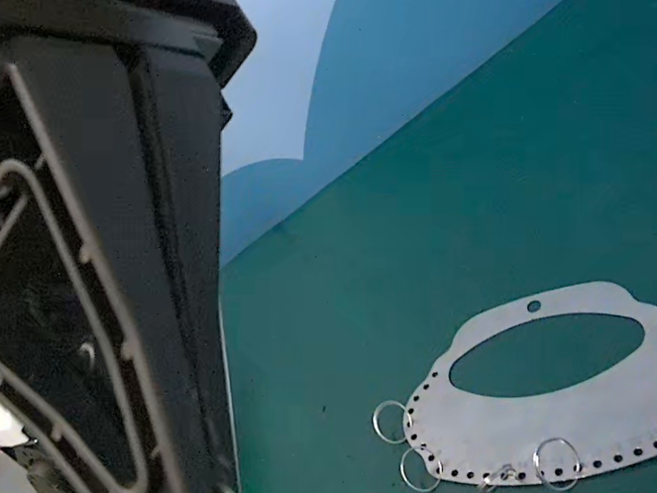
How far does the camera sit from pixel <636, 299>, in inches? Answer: Estimated at 16.7 in.
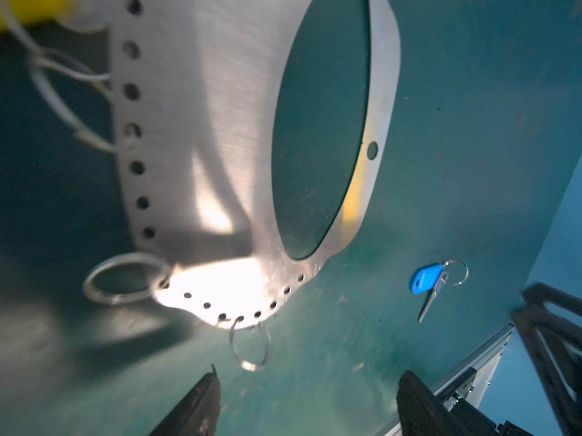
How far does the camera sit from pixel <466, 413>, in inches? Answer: Estimated at 13.0 in.
